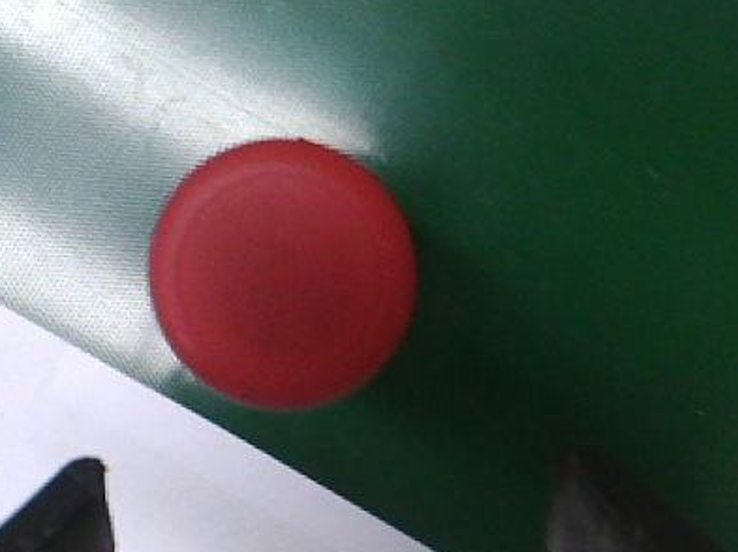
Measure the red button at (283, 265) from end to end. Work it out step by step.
Real size ≈ 3.8 cm
Edge pixels: (283, 141), (283, 408)
Size in pixels = 408 - 141 = 267 px
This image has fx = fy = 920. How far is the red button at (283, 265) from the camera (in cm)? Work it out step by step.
Depth = focal length * real size / size in pixels = 920 * 3.8 / 267 = 13.1 cm
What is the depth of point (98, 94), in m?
0.198
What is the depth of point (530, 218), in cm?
20.1
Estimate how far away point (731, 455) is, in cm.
20.7
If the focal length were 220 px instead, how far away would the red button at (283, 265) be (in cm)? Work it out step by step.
Depth = focal length * real size / size in pixels = 220 * 3.8 / 267 = 3.1 cm
